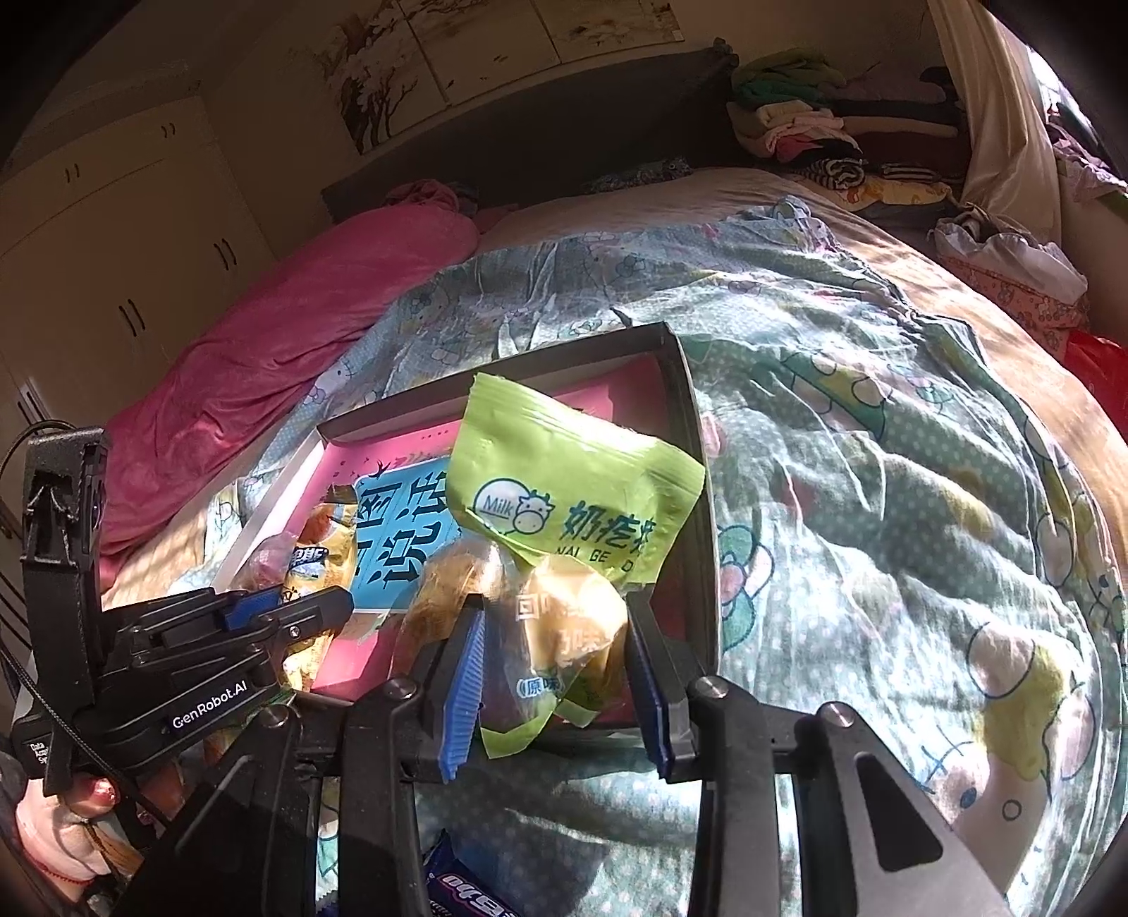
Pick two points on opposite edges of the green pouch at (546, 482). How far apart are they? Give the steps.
Actual size ≈ 7.0 cm
Endpoints: (454, 446), (676, 533)
Size in pixels = √((676 - 454)² + (533 - 446)²) = 238 px
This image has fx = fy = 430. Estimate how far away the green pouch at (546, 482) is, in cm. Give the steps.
Distance = focal length · actual size / size in pixels = 430 · 7.0 / 238 = 12.6 cm
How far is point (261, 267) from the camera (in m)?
2.07
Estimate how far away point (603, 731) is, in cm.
10.1
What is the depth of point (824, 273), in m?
0.32
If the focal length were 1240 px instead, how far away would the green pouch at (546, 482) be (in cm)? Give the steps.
Distance = focal length · actual size / size in pixels = 1240 · 7.0 / 238 = 36.5 cm
